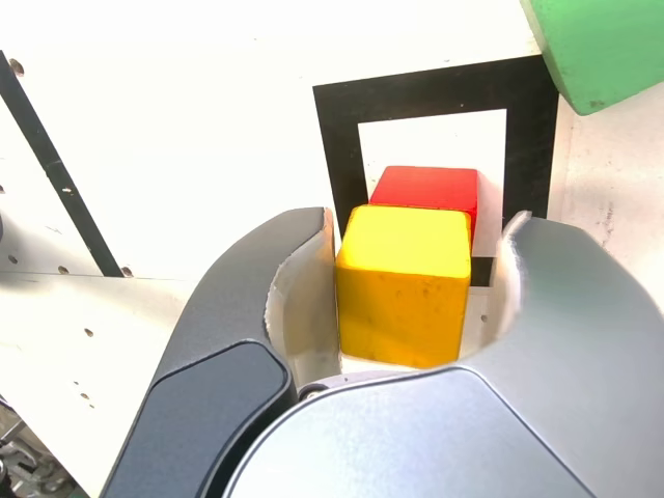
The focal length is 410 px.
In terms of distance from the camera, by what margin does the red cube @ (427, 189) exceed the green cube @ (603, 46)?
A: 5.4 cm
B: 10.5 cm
A
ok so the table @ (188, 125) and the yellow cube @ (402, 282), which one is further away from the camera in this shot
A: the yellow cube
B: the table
B
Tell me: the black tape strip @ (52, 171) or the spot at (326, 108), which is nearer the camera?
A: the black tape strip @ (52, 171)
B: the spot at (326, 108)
B
